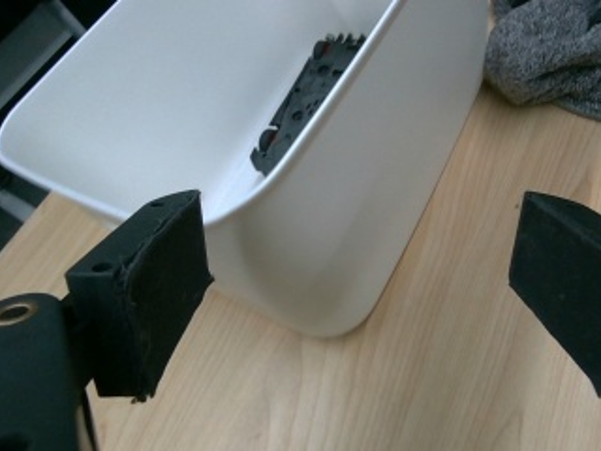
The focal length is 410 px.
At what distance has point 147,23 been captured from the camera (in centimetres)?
26.5

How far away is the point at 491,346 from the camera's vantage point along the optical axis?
0.21m

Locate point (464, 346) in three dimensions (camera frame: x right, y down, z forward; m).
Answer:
(0.089, 0.066, 0.214)

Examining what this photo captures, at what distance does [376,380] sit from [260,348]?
0.08 metres

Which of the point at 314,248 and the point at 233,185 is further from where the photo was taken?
the point at 233,185

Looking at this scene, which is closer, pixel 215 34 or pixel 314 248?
pixel 314 248

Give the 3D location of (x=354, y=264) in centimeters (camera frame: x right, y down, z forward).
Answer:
(2.7, 1.9, 20.4)

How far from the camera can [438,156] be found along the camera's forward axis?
0.842 ft

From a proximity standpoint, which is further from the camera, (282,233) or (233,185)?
(233,185)

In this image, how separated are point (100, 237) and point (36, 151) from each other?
0.16 metres

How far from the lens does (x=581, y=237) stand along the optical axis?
7.6 cm

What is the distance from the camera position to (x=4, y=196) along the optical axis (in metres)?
1.70

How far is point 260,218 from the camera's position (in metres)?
0.14

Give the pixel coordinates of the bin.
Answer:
(346, 205)

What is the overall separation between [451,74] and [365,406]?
7.73 inches

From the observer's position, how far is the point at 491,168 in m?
0.26

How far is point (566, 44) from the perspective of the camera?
23.5cm

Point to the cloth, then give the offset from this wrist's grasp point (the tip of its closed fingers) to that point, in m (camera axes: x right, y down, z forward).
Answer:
(590,57), offset (0.156, -0.103, 0.120)

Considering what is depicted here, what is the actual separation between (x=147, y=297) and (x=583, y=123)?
289 mm
